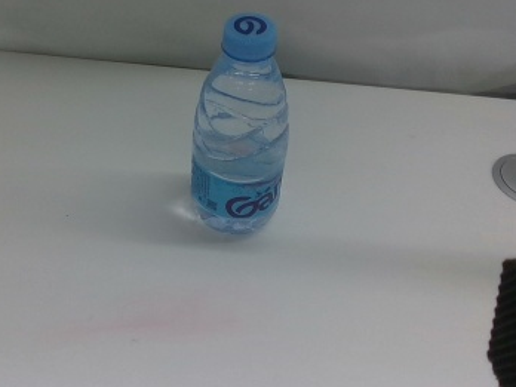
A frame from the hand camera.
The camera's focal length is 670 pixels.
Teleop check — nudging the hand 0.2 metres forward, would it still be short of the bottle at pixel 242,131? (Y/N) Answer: Y
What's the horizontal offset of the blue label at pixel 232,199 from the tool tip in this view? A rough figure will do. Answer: right 0.02 metres
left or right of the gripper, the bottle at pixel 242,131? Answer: right
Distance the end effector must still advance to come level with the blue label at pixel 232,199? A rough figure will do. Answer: roughly 0.31 metres
